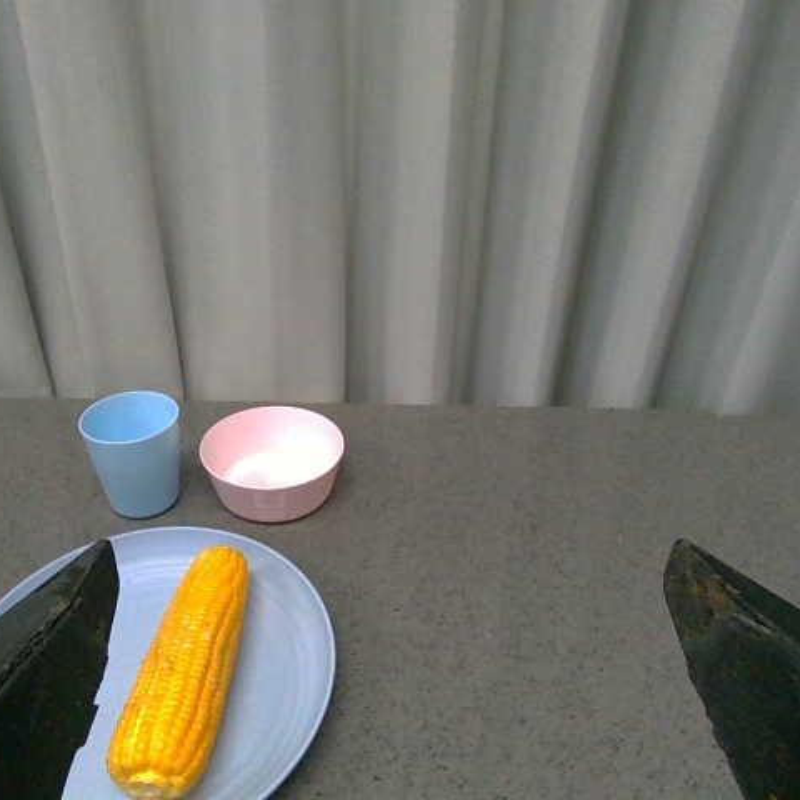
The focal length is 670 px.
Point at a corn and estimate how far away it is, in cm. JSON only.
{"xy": [174, 712], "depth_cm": 33.4}
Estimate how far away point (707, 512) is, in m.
0.54
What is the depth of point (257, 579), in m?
0.46
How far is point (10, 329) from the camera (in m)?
0.67
